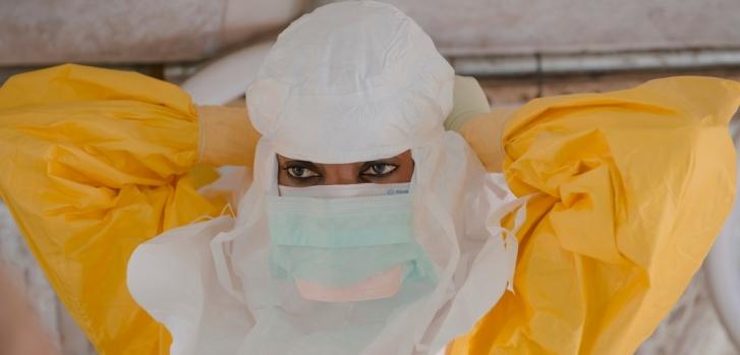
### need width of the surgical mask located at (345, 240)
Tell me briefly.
The surgical mask located at (345, 240): about 0.15 m.

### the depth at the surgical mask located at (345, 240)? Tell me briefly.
Its depth is about 1.46 m.

